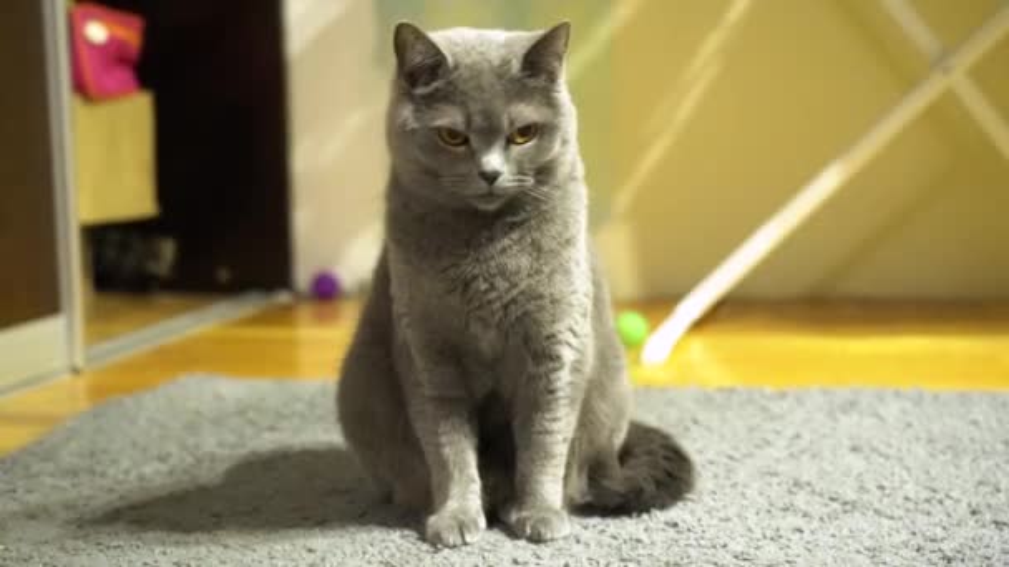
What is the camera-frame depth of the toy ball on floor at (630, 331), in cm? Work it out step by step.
Edges: (632, 310), (632, 347)
Physical span parallel to the image plane ≈ 7.8 cm
Span in the image = 347 - 310 = 37 px
Focal length ≈ 1000 px
Distance = focal length × physical span / span in the image = 1000 × 7.8 / 37 = 210.8 cm
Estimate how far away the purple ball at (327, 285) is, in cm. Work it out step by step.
Edges: (309, 286), (341, 286)
Physical span parallel to the image plane ≈ 8.5 cm
Span in the image = 341 - 309 = 32 px
Distance = focal length × physical span / span in the image = 1000 × 8.5 / 32 = 265.6 cm
